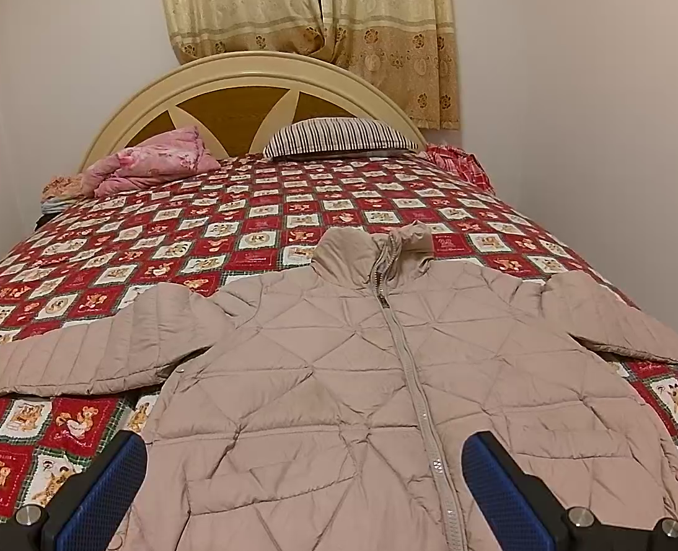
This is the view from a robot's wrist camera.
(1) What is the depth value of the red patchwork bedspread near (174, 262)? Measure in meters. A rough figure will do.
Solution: 0.68
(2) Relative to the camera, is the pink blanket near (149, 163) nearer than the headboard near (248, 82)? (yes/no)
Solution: yes
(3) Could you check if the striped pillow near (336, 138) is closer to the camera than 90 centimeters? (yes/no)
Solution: no
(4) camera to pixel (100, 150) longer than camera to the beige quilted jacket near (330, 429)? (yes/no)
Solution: yes
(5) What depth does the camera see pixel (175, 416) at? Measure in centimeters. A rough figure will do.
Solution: 30
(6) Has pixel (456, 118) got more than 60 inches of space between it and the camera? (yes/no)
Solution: yes
